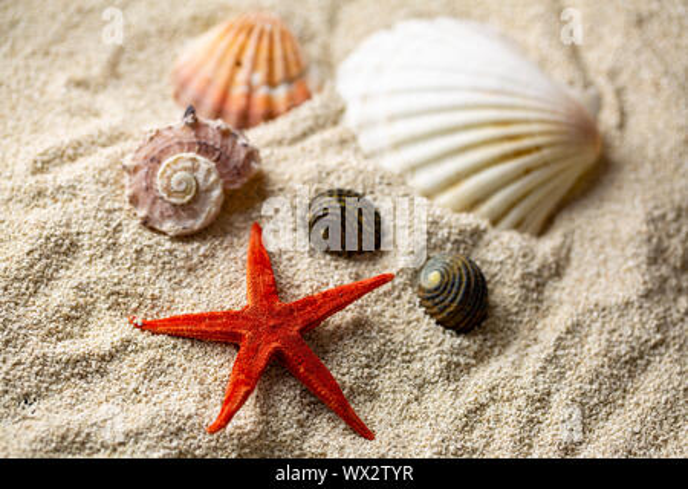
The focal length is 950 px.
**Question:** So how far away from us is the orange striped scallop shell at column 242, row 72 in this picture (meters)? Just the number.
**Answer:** 0.347

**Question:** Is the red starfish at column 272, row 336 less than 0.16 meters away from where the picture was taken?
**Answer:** Nope.

